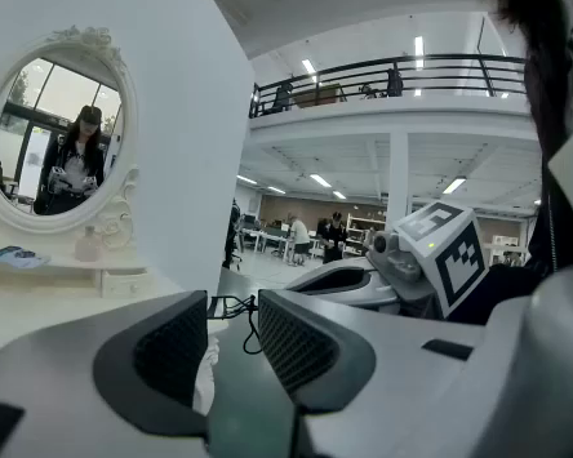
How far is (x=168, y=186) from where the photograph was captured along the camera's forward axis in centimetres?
69.3

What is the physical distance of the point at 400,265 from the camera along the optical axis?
178 mm

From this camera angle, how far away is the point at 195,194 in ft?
2.763

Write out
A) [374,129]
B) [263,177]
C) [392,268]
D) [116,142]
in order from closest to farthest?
[392,268] → [116,142] → [374,129] → [263,177]

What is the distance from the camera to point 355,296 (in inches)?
6.70

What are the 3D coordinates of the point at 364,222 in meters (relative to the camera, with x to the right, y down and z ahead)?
(2.221, -0.146, 5.601)

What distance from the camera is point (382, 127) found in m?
2.334

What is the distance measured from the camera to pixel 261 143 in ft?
11.201

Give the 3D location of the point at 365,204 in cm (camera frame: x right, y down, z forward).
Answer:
(227.6, -64.9, 556.5)

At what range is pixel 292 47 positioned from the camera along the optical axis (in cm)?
338.3

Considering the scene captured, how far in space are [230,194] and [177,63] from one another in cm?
73.9

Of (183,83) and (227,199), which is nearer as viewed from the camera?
(183,83)

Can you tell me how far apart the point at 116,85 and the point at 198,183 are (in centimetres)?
55.1

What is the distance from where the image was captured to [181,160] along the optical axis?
0.722 metres

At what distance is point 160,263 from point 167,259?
0.035 metres

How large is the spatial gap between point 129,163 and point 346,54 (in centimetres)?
497.4

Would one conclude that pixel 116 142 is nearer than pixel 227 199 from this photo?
Yes

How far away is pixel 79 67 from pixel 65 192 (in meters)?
0.429

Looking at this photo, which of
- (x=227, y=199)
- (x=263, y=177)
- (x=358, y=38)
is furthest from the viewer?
(x=263, y=177)

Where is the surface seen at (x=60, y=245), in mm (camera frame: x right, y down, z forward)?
(-671, 89, 352)

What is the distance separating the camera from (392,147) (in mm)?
2279

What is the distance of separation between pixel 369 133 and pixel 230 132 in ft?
7.247

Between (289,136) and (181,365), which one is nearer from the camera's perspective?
(181,365)
